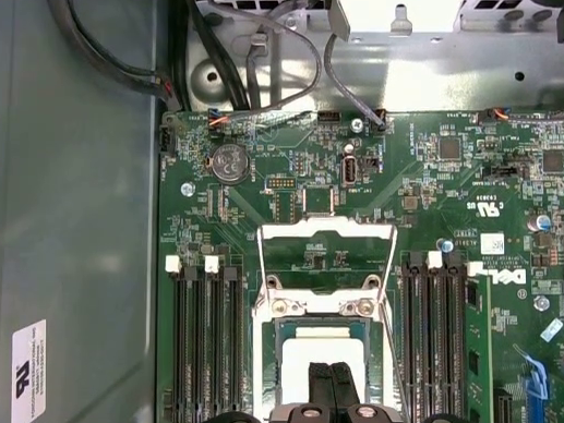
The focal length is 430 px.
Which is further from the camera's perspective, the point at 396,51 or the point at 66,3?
the point at 396,51

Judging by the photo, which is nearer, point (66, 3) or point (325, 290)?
point (66, 3)

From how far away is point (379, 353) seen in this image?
0.233 meters

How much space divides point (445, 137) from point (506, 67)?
0.064 meters

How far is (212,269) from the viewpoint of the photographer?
22.4 cm

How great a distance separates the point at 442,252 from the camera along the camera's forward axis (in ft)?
0.742

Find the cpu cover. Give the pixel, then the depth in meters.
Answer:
(320, 298), 0.231 meters

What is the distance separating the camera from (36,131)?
0.137 meters

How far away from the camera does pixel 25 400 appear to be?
0.133 meters

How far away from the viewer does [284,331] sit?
0.232 metres

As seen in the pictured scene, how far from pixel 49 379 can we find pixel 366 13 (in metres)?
0.169

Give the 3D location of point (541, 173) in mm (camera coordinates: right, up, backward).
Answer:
(145, 21, -234)

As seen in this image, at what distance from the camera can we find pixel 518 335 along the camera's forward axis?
0.762ft

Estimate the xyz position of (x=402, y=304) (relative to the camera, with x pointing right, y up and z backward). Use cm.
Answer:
(6.5, -5.1, -23.4)

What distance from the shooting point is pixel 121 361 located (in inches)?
7.92

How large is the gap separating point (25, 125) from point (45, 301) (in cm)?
5.6

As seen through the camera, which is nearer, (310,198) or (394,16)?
(394,16)

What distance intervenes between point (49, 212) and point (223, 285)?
10.9 centimetres
